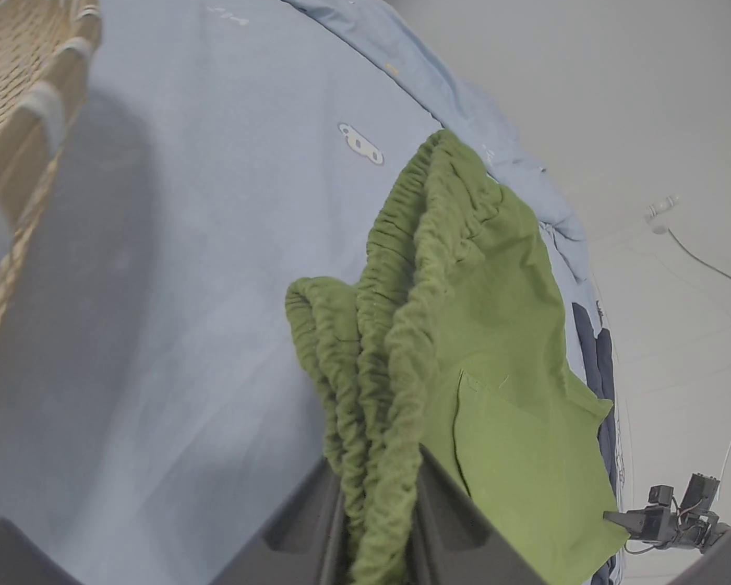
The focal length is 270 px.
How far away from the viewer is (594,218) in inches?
42.22

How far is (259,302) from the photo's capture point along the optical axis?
0.12 meters

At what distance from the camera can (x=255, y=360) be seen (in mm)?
106

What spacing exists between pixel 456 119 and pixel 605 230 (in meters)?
1.12

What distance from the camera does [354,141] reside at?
219 mm

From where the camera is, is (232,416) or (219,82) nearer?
(232,416)

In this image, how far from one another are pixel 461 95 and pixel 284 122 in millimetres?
445

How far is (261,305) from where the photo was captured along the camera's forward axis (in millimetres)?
117

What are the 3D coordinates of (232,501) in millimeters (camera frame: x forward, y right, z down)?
(77, -51, 77)

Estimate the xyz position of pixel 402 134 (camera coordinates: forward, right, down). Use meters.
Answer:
(0.290, 0.042, -0.186)

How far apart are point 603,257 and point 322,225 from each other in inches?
53.66

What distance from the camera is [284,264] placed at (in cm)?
13.2

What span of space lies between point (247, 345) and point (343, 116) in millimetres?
225

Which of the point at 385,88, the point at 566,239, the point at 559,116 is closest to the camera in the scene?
the point at 385,88

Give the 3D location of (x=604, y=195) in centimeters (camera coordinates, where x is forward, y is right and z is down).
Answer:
(108.6, 125.9, -53.6)

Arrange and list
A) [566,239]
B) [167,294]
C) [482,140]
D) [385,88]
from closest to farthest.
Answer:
[167,294]
[385,88]
[482,140]
[566,239]

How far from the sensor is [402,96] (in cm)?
36.2

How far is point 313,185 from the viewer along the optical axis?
167 mm

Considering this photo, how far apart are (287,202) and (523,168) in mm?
605

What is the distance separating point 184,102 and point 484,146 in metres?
0.52

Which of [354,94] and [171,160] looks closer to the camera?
[171,160]

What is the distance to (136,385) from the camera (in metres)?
0.07

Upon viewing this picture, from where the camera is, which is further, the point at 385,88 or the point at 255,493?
the point at 385,88
